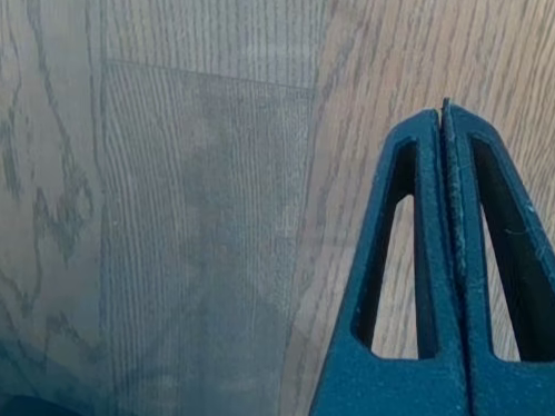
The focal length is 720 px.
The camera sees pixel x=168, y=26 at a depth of 42.8 cm.
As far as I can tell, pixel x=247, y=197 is 46.7 cm from the camera.
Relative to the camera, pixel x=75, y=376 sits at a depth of 55.2 cm.
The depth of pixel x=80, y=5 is 43.2 cm.
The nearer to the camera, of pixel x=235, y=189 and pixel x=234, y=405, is pixel x=235, y=189.
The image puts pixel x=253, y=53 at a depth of 42.7 cm.
